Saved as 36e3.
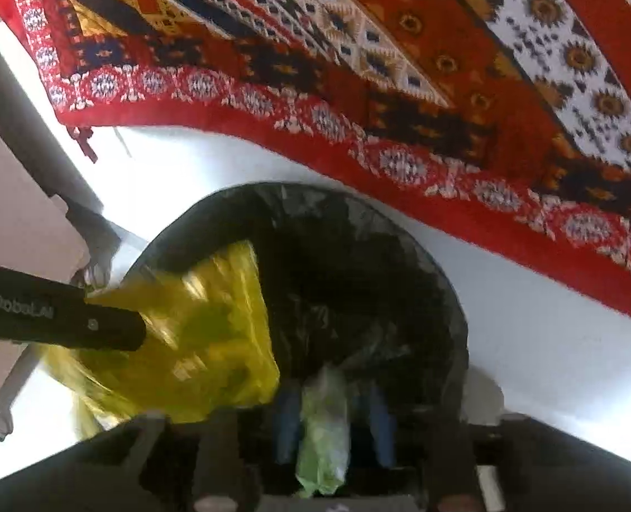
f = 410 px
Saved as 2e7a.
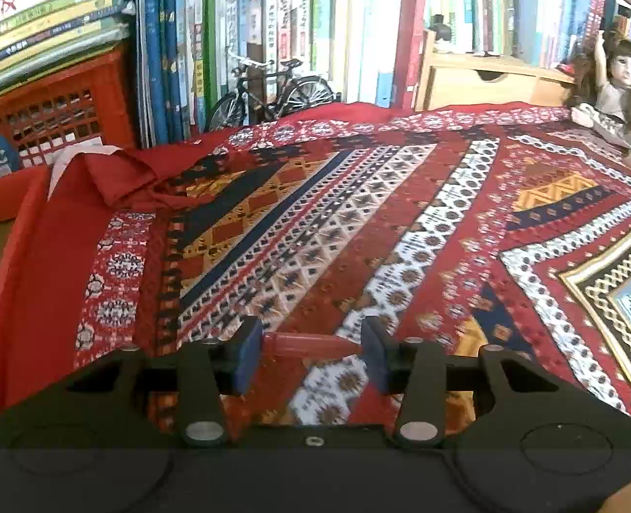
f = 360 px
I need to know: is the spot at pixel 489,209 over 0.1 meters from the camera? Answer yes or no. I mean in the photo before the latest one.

Yes.

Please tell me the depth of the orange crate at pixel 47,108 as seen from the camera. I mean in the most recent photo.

Approx. 0.272 meters.

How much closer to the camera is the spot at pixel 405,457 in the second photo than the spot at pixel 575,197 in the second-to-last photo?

0.122 meters.

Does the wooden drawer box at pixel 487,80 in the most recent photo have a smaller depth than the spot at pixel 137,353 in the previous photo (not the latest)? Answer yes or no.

No.

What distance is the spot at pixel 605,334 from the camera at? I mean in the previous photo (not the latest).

Approx. 0.279 meters.

